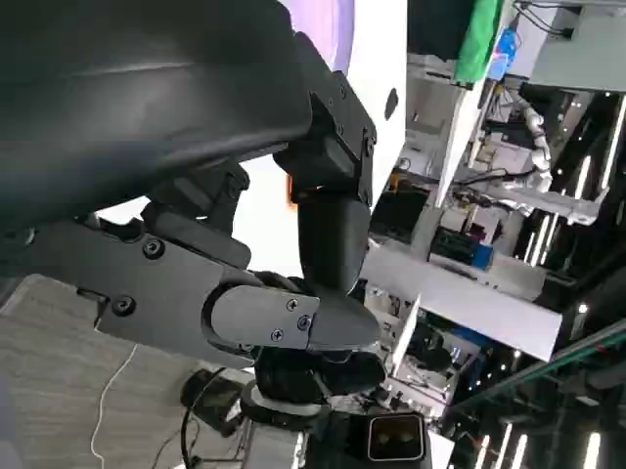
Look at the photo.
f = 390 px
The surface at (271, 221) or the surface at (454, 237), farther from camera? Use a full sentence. Depth comparison of the surface at (271, 221) and the surface at (454, 237): the farther is the surface at (454, 237).
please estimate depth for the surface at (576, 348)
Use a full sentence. From the lens, the surface at (576, 348) is about 11.3 feet away.
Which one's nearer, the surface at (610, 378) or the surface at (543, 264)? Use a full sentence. Comparing the surface at (610, 378) with the surface at (543, 264), the nearer to the camera is the surface at (610, 378).
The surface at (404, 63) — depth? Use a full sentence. From the lens, the surface at (404, 63) is about 2.4 feet away.
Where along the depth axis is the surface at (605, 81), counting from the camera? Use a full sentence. The surface at (605, 81) has a depth from the camera of 4.0 feet.
